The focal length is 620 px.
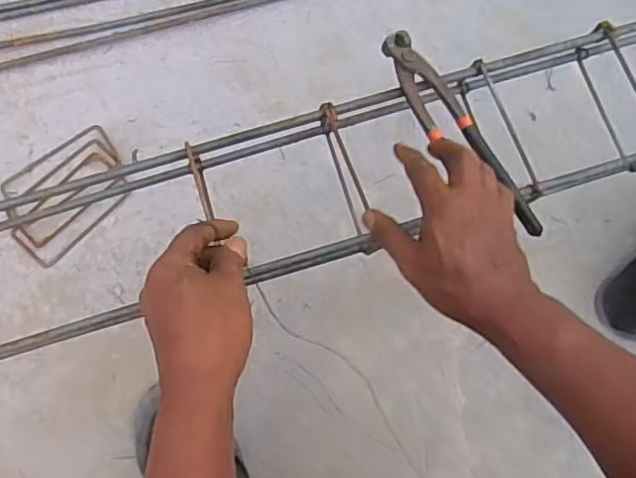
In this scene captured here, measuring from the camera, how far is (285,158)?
80.0 cm

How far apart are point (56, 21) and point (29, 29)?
38 mm

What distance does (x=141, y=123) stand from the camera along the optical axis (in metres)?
0.796

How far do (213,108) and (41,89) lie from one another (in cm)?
23.2

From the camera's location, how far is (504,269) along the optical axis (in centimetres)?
40.4

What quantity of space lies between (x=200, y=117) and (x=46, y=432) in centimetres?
43.6

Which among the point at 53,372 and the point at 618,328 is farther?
the point at 618,328

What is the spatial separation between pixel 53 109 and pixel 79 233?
0.567 ft

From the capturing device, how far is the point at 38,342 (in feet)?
1.758

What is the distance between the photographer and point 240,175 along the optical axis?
0.793m

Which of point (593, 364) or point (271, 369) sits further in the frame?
point (271, 369)

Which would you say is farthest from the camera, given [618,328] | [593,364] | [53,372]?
[618,328]

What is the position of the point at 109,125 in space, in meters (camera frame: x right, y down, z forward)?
(-0.278, -0.151, 0.785)

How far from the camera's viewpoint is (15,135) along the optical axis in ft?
2.522

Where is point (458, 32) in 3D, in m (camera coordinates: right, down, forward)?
(0.191, -0.289, 0.858)

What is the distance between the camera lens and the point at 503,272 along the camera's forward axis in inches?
15.85

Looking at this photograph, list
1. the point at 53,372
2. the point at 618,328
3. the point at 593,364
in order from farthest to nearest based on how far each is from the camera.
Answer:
the point at 618,328, the point at 53,372, the point at 593,364

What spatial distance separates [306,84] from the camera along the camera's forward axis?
827mm

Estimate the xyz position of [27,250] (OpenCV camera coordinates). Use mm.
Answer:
(-368, 13, 749)

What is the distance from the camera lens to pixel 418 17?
2.817ft

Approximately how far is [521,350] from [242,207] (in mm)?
470

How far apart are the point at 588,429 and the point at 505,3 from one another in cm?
68.4
